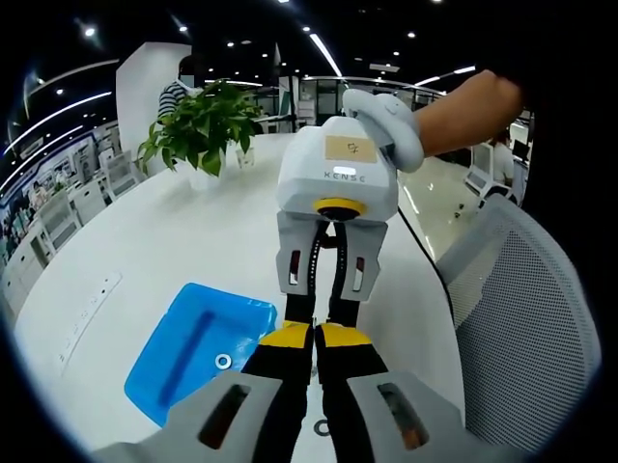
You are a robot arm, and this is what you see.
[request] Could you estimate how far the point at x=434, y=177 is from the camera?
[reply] Somewhere near 319.3 centimeters.
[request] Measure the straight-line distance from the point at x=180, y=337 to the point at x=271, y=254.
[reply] The distance is about 19.9 centimeters.
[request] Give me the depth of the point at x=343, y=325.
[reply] The depth is 14.5 centimeters.
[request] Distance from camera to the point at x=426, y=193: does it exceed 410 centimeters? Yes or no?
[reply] no
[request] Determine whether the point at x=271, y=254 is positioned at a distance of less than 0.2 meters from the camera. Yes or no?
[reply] no
